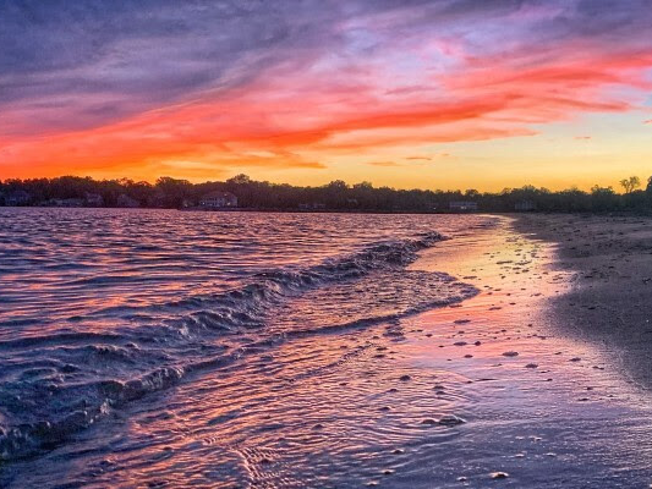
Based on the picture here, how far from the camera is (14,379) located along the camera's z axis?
6.90 m

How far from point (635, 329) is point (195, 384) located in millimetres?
5780

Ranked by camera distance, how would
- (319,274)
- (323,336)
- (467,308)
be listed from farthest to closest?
(319,274)
(467,308)
(323,336)

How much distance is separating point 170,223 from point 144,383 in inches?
2332

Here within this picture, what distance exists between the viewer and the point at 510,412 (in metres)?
5.35

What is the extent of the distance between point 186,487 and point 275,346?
481 cm

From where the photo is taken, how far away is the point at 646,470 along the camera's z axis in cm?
395

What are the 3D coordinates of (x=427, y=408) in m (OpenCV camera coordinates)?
(0.91, 1.47, 5.62)

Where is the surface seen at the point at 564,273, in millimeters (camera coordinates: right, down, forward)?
(6200, 748, 16341)

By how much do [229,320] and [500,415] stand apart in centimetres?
663

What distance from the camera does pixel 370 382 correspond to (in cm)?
670

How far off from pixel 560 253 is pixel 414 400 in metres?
19.2

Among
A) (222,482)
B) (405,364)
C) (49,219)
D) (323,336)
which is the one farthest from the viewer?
(49,219)

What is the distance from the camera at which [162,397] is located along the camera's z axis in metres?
6.58

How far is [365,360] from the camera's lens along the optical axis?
7.80 meters

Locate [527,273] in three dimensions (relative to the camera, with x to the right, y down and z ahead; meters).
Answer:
(5.43, 0.77, 16.91)

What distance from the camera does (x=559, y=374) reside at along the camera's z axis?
654cm

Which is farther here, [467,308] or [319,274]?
[319,274]

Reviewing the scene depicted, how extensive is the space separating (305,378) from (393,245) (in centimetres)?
2356

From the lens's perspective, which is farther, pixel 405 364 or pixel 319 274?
pixel 319 274

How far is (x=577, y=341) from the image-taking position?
815cm

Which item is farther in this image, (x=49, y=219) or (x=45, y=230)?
(x=49, y=219)

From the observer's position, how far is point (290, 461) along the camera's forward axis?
180 inches
